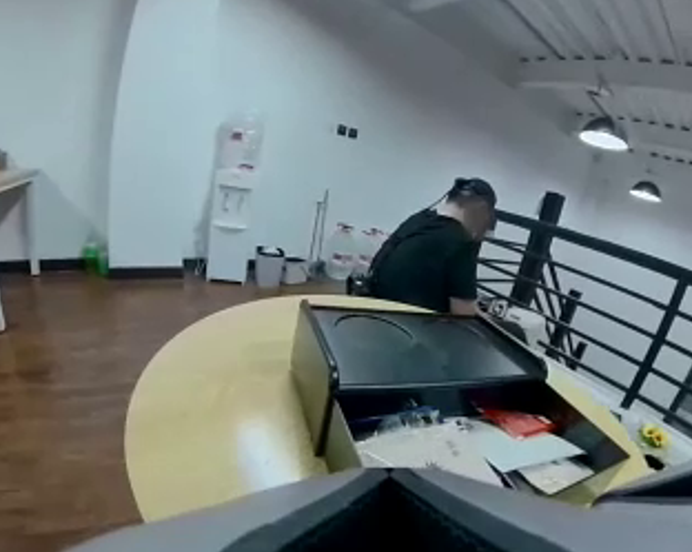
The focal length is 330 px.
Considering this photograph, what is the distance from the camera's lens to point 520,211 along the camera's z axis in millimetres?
4440

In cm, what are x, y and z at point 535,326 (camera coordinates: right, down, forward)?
(109.7, 28.8, 174.3)

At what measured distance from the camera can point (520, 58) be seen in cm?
331.5

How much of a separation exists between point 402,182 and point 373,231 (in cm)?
61.0

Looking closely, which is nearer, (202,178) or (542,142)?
(202,178)

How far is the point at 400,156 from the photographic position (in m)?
3.193

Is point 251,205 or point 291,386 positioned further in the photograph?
point 251,205

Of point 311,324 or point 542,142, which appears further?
point 542,142

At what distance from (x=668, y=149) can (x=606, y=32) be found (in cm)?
236.1

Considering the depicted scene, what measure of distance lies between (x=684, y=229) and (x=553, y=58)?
11.255 ft

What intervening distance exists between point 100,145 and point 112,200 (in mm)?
407

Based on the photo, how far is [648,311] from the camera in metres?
3.621

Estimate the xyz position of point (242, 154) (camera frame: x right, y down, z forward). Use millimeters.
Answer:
(-743, -874, 2331)

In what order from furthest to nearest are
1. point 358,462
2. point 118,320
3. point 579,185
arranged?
1. point 579,185
2. point 118,320
3. point 358,462

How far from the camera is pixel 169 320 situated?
1.808m

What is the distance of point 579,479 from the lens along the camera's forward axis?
20.0 centimetres

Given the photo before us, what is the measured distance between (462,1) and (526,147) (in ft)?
7.147

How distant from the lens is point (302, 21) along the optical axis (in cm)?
233.8

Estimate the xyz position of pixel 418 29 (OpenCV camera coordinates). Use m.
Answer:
(0.627, -2.368, 2.791)

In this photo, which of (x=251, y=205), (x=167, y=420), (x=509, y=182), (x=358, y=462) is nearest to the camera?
(x=358, y=462)

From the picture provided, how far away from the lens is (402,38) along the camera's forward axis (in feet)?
9.073

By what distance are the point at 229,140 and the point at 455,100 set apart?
7.828ft

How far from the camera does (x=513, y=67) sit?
3346 mm
